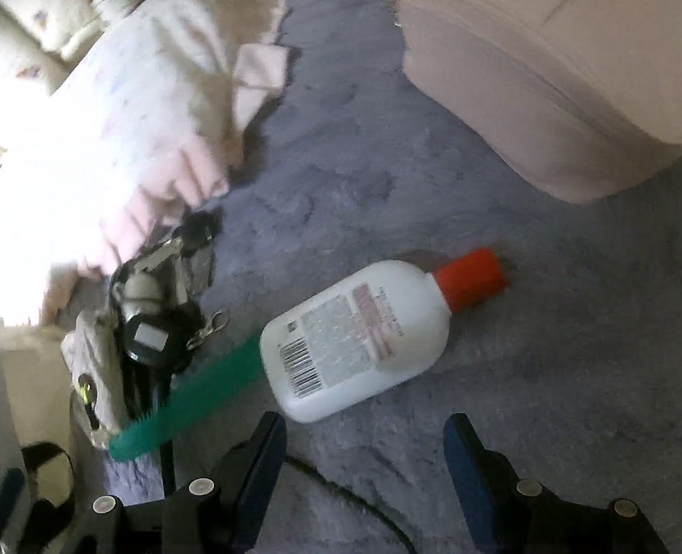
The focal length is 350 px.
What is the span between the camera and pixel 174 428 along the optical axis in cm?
19.5

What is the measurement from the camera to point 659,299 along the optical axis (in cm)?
12.1

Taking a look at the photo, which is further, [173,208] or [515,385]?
[173,208]

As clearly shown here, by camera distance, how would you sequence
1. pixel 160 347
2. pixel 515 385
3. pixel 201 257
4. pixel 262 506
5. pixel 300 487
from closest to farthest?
pixel 262 506 < pixel 515 385 < pixel 300 487 < pixel 160 347 < pixel 201 257

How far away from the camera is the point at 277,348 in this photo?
171 mm

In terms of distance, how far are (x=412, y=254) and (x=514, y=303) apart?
0.058 metres

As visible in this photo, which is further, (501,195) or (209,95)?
(209,95)

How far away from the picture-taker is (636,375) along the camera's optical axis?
118mm

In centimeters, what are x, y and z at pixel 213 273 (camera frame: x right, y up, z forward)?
(-8.9, 0.5, 23.1)

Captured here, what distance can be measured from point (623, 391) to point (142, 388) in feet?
1.015

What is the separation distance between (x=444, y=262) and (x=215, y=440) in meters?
0.179

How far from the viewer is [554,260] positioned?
150mm

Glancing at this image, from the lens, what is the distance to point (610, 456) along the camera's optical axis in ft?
0.366

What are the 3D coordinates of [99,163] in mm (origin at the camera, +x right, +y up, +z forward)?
(-226, 116, 255)

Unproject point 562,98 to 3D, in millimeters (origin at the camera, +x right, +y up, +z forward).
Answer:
(82, 74, 102)

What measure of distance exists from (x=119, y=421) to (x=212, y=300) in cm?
11.5

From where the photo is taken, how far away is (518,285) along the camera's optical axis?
0.154m

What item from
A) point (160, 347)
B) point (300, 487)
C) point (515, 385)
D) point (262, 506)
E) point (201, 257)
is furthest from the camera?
point (201, 257)

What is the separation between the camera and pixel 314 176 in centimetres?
21.4

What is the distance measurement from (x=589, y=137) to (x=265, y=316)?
194 mm

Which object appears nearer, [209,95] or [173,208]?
[209,95]

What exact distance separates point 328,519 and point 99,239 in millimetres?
308

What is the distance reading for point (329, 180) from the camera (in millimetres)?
209
